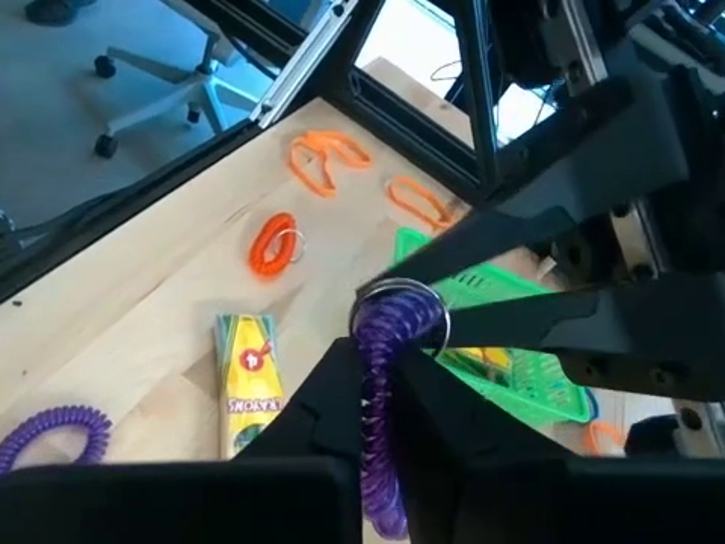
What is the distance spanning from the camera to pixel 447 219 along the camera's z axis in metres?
0.510

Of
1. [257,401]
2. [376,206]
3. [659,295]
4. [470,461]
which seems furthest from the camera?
[376,206]

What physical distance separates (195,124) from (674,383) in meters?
1.684

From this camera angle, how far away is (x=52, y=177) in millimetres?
1246

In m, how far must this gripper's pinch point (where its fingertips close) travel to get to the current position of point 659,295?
0.066

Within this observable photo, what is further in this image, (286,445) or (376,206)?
(376,206)

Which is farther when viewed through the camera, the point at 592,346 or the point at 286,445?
the point at 592,346

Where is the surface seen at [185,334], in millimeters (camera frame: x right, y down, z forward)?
(-113, 40, 303)

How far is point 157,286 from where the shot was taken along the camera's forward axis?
31.5 cm

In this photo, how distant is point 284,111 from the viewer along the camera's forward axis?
1.637 ft

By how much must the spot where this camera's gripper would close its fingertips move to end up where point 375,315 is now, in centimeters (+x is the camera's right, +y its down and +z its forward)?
(-0.1, -0.9, -0.4)

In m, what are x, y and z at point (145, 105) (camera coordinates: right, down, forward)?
(-0.708, -0.545, 1.544)

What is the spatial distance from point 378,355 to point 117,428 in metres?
0.218

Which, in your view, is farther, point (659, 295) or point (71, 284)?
point (71, 284)

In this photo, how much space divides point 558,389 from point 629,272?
24.5cm

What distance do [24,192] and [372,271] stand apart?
1.183 meters

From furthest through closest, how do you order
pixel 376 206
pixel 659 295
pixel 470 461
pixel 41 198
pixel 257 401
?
pixel 41 198
pixel 376 206
pixel 257 401
pixel 659 295
pixel 470 461

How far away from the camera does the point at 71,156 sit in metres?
1.314

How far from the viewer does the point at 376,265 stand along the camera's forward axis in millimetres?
422

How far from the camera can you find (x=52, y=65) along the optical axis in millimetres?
1481

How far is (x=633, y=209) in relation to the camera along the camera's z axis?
0.136 meters

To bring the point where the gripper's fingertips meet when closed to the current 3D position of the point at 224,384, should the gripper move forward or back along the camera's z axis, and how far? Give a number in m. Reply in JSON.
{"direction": "forward", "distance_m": 0.173}

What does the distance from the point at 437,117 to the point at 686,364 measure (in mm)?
549

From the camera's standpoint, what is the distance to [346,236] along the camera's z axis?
426 mm

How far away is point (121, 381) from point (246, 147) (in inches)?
9.72

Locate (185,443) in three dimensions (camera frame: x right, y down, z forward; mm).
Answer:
(-99, 95, 264)

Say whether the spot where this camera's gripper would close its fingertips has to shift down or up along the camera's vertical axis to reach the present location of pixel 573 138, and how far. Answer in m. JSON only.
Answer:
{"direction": "up", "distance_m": 0.054}
